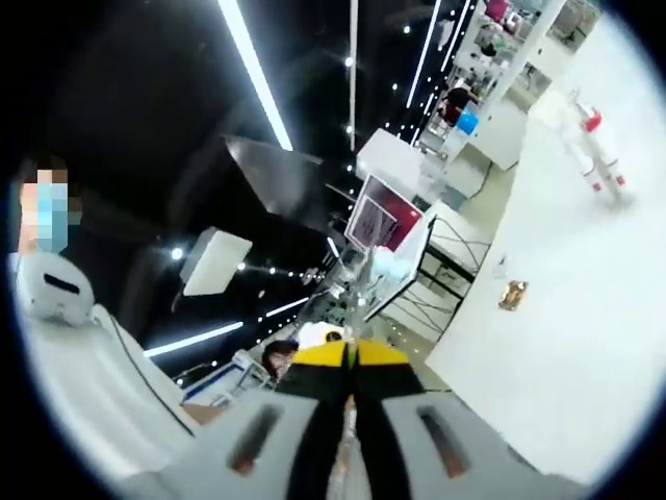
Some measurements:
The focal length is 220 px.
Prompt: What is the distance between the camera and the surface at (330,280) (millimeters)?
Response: Its depth is about 5559 mm.

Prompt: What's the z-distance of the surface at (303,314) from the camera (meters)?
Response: 5.571 m or so.

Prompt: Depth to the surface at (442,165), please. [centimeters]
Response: The camera is 359.2 cm from the surface at (442,165).

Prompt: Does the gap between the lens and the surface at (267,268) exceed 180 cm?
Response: Yes.

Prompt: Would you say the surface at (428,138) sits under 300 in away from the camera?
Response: Yes.

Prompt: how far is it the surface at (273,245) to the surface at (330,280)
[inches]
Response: approx 79.8 in

